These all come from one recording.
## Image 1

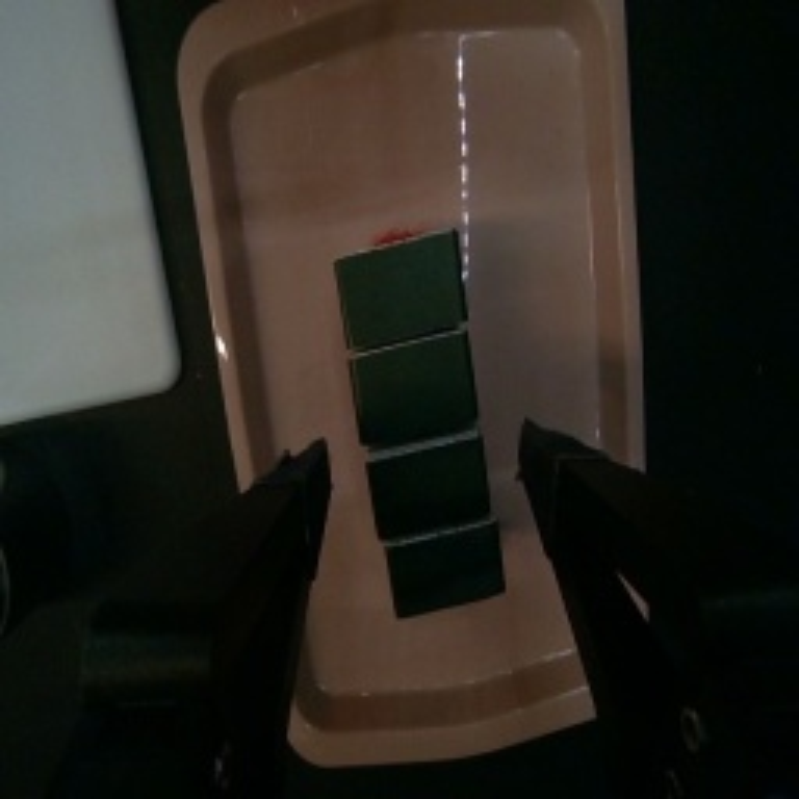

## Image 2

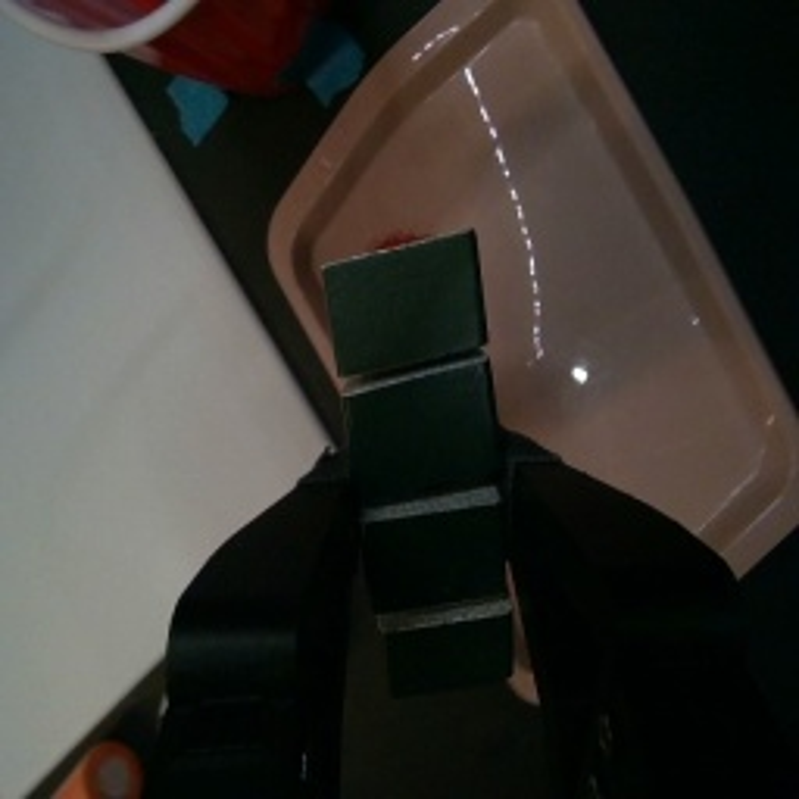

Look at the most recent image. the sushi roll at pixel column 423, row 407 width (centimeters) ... 3.3
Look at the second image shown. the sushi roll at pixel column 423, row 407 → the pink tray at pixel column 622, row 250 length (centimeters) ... 15.6
